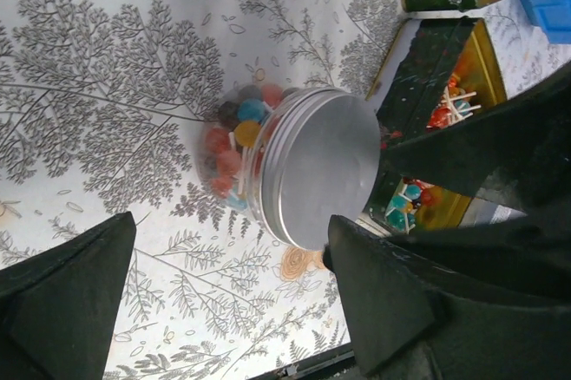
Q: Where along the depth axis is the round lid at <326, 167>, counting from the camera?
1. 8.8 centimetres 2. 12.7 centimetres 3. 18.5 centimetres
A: 3.
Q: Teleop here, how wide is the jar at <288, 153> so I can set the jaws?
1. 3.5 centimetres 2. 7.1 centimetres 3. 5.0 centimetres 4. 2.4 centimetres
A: 2.
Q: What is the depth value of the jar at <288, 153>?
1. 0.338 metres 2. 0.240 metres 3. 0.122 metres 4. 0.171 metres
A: 4.
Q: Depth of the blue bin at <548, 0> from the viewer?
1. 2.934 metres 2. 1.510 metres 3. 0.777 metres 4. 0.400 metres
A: 4.
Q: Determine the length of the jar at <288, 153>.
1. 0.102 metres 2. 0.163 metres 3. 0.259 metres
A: 1.
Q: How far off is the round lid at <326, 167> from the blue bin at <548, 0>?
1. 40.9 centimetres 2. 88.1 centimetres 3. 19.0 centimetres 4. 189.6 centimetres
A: 1.
